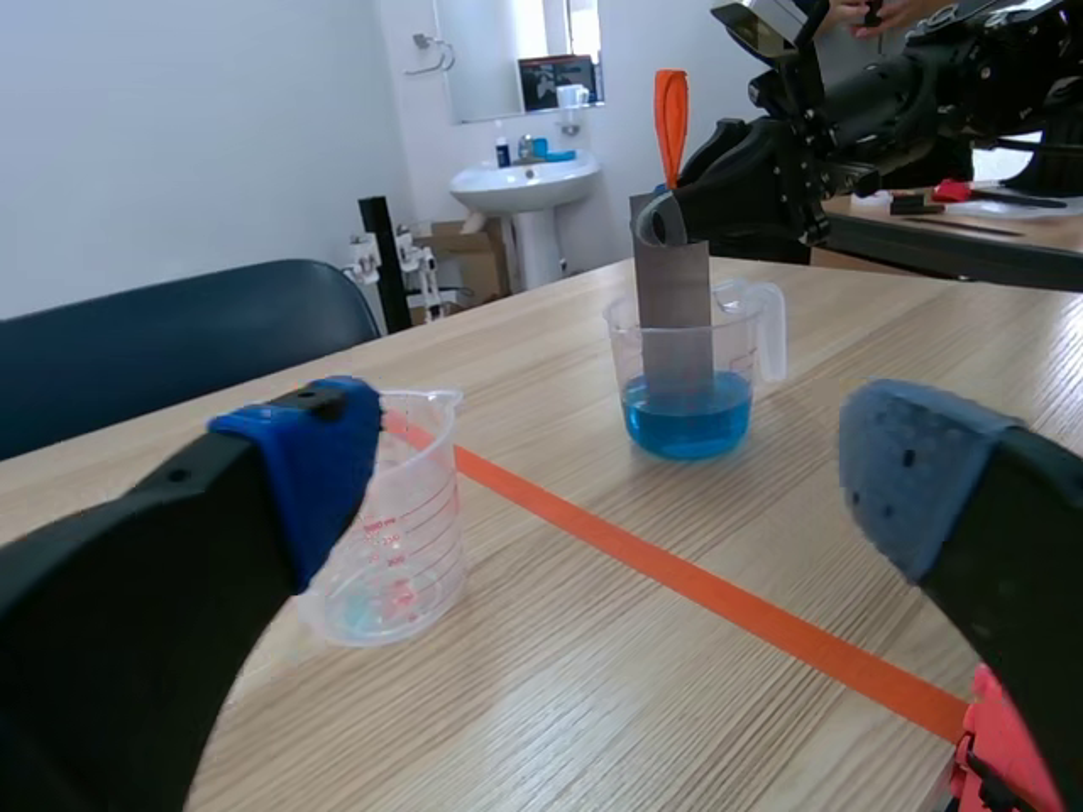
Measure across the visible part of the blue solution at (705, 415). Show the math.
Physical size ≈ 7.5 cm
Edge pixels: (626, 421), (751, 413)
Apparent size = sqrt((751 - 626)^2 + (421 - 413)^2) = 125 px
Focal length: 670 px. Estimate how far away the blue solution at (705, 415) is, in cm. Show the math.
Depth = focal length * physical size / apparent size = 670 * 7.5 / 125 = 40.2 cm
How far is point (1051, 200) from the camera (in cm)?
95.8
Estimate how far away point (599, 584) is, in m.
0.307
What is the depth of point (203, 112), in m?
2.011
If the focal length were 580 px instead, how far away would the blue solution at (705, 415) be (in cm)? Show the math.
Depth = focal length * physical size / apparent size = 580 * 7.5 / 125 = 34.8 cm
